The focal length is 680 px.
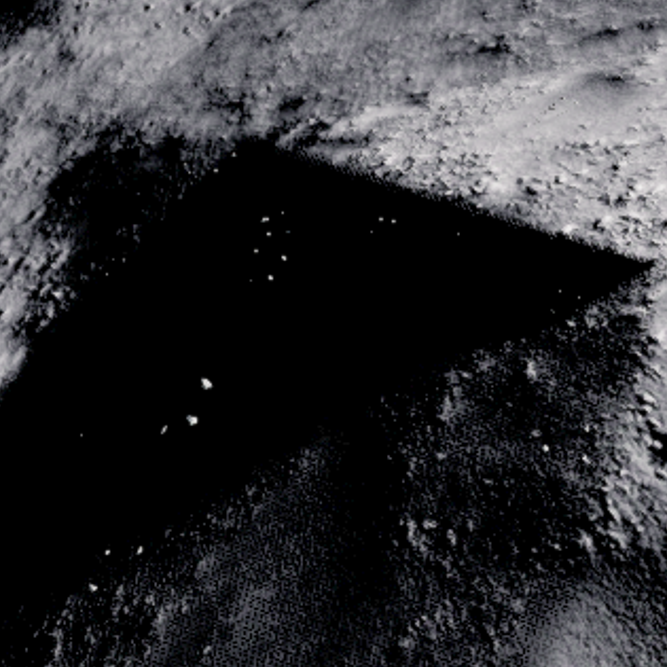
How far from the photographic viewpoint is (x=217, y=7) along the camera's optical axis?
14.3 metres

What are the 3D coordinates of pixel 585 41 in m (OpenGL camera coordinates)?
(2.51, 2.89, -6.38)

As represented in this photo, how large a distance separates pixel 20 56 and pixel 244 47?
6.96m

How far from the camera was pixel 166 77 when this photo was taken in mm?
12502

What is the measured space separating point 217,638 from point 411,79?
6.59m

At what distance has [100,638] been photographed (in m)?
3.48

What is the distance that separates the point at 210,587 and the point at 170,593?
0.29 meters

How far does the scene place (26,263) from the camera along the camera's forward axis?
952 centimetres

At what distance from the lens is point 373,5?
1064 cm

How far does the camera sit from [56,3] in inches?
726

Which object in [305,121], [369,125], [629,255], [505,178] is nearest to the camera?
[629,255]

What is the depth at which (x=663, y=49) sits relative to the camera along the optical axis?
18.0 ft

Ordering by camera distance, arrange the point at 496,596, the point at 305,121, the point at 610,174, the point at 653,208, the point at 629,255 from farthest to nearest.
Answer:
the point at 305,121 → the point at 610,174 → the point at 653,208 → the point at 629,255 → the point at 496,596

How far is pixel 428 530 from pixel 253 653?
2.71ft

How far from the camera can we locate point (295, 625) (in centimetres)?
260

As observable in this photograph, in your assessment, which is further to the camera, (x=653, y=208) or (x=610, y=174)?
(x=610, y=174)

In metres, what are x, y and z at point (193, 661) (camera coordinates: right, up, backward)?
(-0.53, -1.33, -2.86)

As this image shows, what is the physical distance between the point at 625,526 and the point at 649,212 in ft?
5.85

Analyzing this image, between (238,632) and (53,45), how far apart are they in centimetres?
1598

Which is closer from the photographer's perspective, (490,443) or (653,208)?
(490,443)

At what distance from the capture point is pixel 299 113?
28.6ft

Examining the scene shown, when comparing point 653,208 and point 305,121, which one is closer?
point 653,208

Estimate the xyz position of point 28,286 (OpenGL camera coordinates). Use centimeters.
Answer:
(-363, 57, -911)
